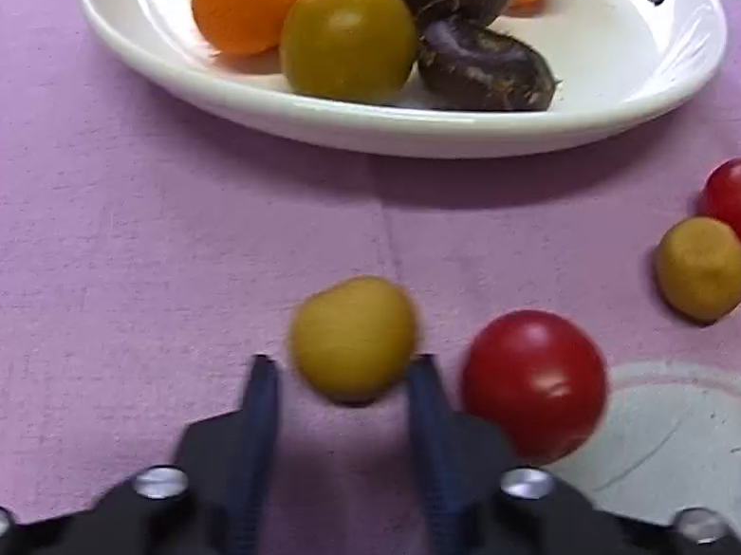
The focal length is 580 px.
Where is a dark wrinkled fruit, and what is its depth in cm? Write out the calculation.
Location: (478, 70)
Edges: (418, 51), (553, 95)
Apparent size = sqrt((553 - 418)^2 + (95 - 51)^2) = 142 px
Physical size: about 4.0 cm
Distance = focal length * physical size / apparent size = 580 * 4.0 / 142 = 16.3 cm
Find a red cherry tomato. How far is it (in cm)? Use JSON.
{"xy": [536, 375], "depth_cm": 10.6}
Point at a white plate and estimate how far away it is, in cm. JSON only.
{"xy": [631, 58], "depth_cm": 19.8}
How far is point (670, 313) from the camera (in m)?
0.137
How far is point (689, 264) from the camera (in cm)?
12.6
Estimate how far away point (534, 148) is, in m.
0.142
